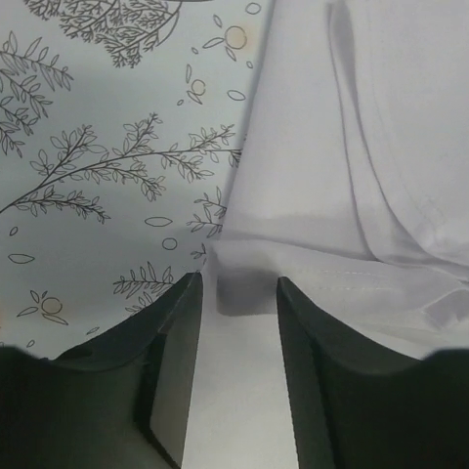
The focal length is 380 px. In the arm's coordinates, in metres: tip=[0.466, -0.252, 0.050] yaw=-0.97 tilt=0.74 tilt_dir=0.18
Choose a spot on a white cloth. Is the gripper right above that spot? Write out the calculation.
White cloth: pixel (430, 112)
Going straight down, the gripper lands at: (218, 268)
Offset right in the image ~ 0.111 m
Offset up in the image ~ 0.070 m
Image right, in the arm's axes = (cos(yaw), sin(yaw)) = (cos(-0.97), sin(-0.97)) = (0.565, -0.825)
Image up, in the arm's axes = (-sin(yaw), cos(yaw)) = (0.825, 0.565)
Move = offset right * image right + offset up * image up = 0.111 * (0.565, -0.825) + 0.070 * (0.825, 0.565) = (0.120, -0.052) m
Goal = tip + move = (0.466, -0.252) + (0.120, -0.052) = (0.586, -0.304) m
Length of the move = sqrt(0.120**2 + (-0.052)**2) = 0.131 m
Lined up (within 0.02 m)? 0.131 >= 0.02, so no
